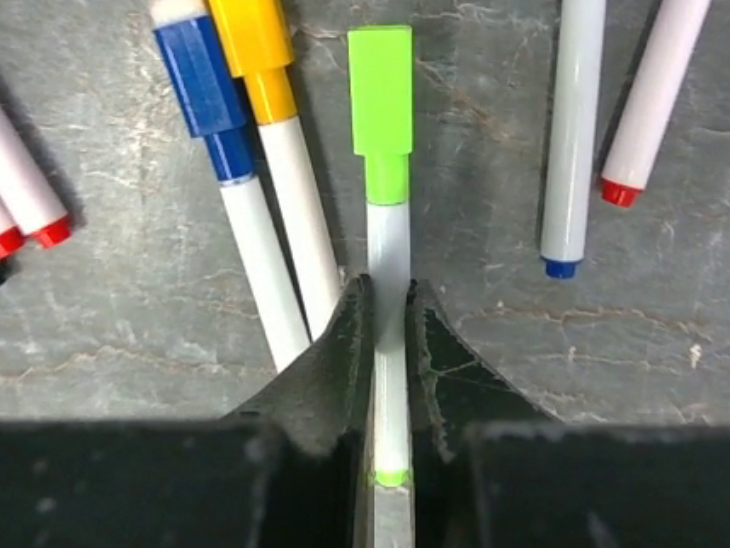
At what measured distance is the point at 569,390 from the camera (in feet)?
0.569

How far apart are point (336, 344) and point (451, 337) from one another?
19mm

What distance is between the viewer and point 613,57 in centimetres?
14.3

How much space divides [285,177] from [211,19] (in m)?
0.036

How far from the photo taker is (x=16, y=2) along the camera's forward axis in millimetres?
145

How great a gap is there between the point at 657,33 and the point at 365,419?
109mm

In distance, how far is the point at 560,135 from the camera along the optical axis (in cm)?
14.4

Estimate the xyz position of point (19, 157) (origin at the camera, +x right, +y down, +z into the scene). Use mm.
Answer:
(-77, -26, 151)

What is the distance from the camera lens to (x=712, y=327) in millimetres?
165

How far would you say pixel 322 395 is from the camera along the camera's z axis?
8.6 cm

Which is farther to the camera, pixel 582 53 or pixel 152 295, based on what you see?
pixel 152 295

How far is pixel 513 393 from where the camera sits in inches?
3.44

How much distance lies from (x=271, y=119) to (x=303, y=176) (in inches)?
0.57

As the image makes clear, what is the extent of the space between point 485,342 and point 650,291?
43mm

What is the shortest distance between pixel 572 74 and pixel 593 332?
6.6 centimetres

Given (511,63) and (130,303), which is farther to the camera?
(130,303)

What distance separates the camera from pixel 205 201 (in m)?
0.159

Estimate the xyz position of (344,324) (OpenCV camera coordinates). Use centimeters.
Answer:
(-0.3, 0.8, 11.5)

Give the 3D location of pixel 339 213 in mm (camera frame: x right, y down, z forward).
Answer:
(-6, -15, 159)

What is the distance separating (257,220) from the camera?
152mm
